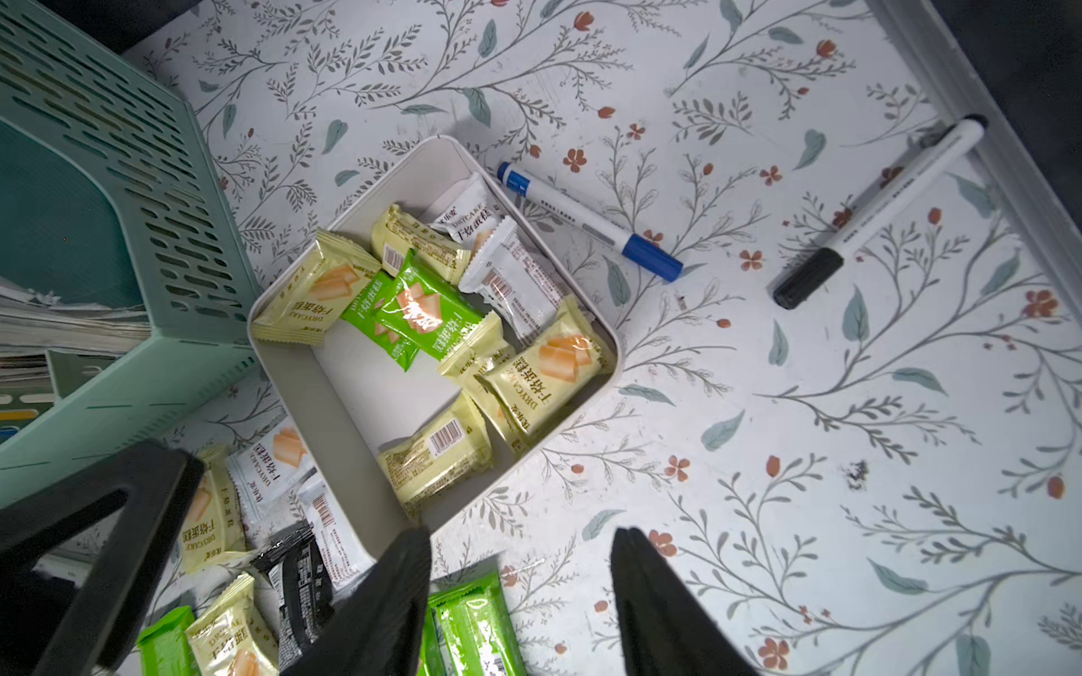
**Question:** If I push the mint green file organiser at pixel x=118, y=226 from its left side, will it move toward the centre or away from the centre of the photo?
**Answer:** toward the centre

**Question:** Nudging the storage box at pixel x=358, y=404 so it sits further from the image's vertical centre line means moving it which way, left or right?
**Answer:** left

